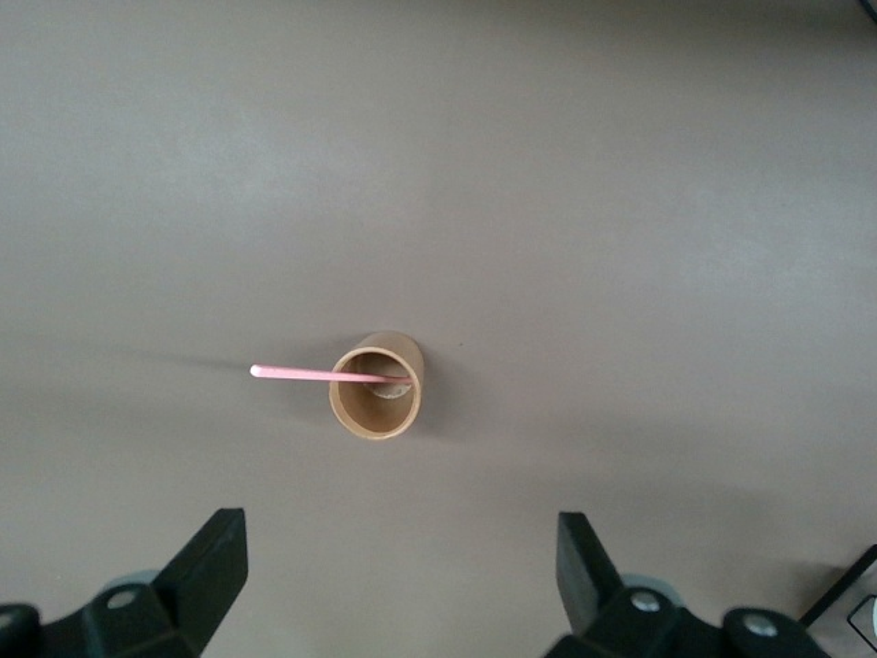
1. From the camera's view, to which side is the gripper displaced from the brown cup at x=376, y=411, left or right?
Right
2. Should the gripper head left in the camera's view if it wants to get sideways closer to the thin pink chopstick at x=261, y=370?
Yes
